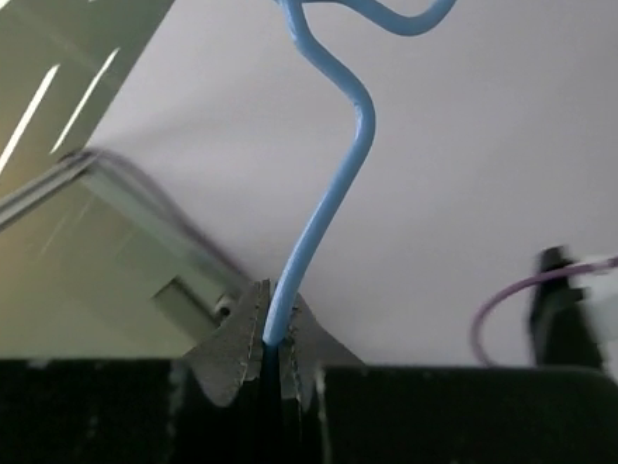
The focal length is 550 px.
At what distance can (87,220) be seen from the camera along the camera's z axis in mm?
937

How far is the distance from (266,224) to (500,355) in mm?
464

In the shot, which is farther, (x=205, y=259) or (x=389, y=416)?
(x=205, y=259)

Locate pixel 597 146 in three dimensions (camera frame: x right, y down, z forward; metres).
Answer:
(0.396, -0.118, 0.763)

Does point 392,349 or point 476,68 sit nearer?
point 476,68

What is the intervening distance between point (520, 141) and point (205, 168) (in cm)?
47.5

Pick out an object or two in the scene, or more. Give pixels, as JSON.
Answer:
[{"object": "bare blue hanger", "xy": [342, 180]}]

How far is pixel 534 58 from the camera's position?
2.326ft

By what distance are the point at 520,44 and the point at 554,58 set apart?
0.158 feet

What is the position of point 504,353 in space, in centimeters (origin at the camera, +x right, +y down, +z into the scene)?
(33.3, 20.7, 96.8)

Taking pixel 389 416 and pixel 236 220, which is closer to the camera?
pixel 389 416

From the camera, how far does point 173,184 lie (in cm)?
90.5

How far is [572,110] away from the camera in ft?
2.431

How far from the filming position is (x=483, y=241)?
0.860 m

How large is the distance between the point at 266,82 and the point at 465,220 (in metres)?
0.365

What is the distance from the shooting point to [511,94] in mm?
736

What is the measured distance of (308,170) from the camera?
0.843 m

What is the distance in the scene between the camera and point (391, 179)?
827mm
